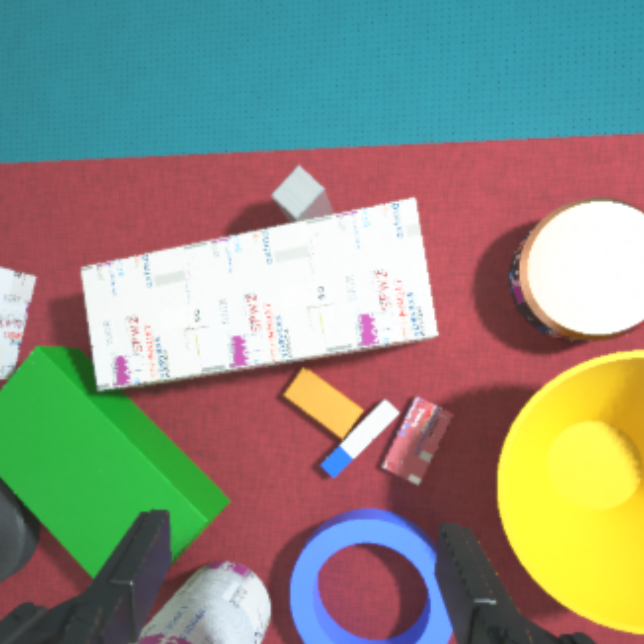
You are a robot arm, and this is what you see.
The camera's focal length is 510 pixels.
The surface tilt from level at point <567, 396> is 59°.
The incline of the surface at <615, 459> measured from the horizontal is 0°.
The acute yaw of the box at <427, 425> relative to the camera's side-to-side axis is 65°.
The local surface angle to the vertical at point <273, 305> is 90°.
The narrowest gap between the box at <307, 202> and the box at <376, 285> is 5 mm.
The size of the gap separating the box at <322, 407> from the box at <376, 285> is 5 mm.
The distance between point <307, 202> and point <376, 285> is 68 mm.
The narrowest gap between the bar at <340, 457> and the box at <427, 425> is 5 mm.
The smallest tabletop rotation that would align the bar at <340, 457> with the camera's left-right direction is 46°.
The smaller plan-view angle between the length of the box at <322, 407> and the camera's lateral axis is 36°.
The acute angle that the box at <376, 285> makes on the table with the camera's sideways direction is 9°.
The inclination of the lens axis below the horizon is 81°.
